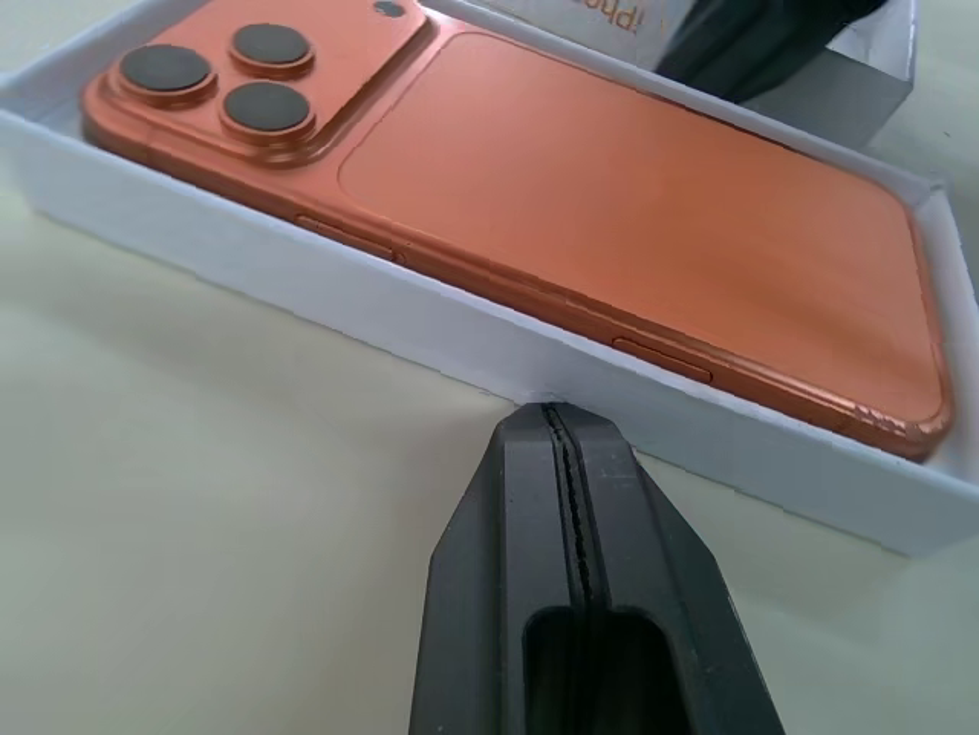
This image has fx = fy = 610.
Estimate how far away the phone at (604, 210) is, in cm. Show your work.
Real size ≈ 14.9 cm
Edges: (160, 37), (939, 341)
Size in the image = sqrt((939 - 160)^2 + (341 - 37)^2) = 836 px
Distance = focal length * real size / size in the image = 610 * 14.9 / 836 = 10.9 cm
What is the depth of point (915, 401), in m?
0.09
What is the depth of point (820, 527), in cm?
10.4
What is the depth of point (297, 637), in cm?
8.0
